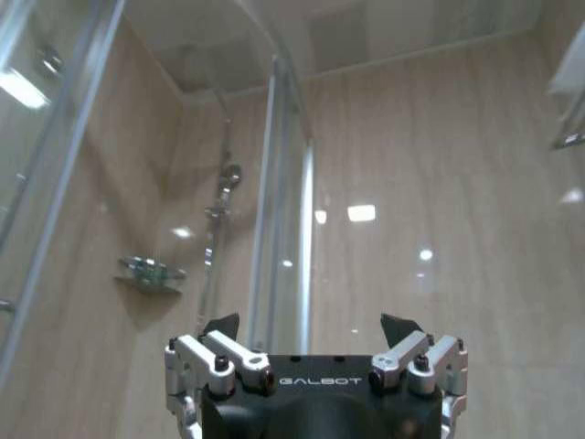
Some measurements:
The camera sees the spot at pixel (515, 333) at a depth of 1.10 m.
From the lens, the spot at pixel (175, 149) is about 1.87 m away.
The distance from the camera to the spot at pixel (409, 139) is 1.47 m.
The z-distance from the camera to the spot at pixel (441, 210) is 1.32 m.
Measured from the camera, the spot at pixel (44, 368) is 1.09 m away.
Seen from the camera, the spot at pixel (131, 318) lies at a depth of 1.46 m.
